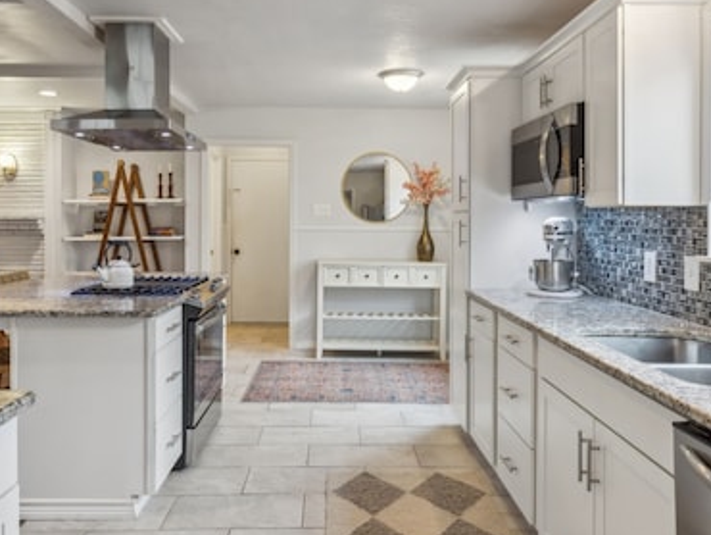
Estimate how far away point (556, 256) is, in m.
2.92
